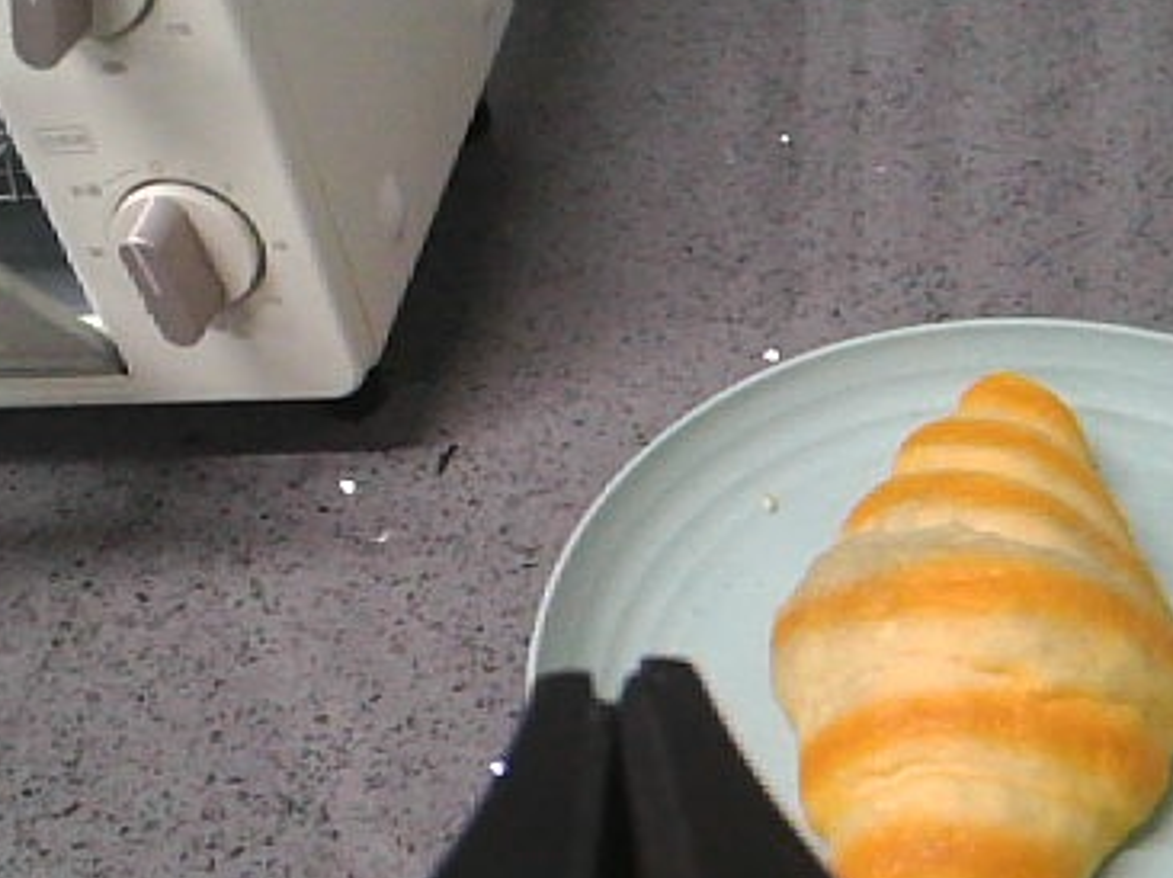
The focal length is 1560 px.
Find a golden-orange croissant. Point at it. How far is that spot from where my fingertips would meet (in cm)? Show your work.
Where the fingertips would meet: at (637, 784), depth ≈ 11.7 cm
Golden-orange croissant: at (988, 680), depth ≈ 28.8 cm
Forward = object depth - fingertip depth = 28.8 - 11.7 = 17.1 cm
Right of the fingertips ≈ 6.5 cm
Down from the fingertips ≈ 2.7 cm
Straight-line distance = √(forward² + right² + down²) = √(17.1² + 6.5² + 2.7²) = 18.5 cm
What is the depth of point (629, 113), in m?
0.56
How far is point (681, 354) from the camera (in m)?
0.45
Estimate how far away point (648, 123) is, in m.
0.55
